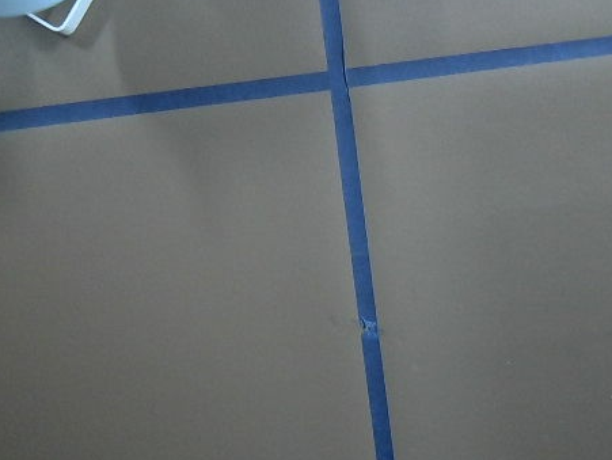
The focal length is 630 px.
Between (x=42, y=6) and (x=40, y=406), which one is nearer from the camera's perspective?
(x=42, y=6)

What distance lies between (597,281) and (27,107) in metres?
0.318

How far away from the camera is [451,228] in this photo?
341 millimetres

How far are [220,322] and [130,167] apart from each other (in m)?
0.094

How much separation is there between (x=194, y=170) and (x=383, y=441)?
182 millimetres

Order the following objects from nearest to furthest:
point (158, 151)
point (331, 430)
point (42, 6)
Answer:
point (42, 6) < point (158, 151) < point (331, 430)

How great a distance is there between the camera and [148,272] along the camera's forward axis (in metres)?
0.336

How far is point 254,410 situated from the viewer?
34.9cm

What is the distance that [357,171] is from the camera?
1.095ft

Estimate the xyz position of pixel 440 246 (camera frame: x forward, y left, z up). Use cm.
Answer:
(34.2, -7.3, -0.9)

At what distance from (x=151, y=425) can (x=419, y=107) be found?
0.733 feet

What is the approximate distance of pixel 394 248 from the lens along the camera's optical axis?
13.41 inches

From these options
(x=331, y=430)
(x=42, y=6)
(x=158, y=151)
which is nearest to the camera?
(x=42, y=6)

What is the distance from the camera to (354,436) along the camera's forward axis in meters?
0.354

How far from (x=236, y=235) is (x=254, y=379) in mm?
79

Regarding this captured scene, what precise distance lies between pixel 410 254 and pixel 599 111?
12.8 centimetres

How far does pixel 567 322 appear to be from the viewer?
0.351m

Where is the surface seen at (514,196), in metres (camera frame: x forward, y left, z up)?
(0.340, -0.113, 0.018)

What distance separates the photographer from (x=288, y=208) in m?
0.335

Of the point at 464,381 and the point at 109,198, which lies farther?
the point at 464,381

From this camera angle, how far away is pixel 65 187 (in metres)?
0.327

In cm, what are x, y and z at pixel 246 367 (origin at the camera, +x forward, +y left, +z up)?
(34.5, 3.2, -7.4)
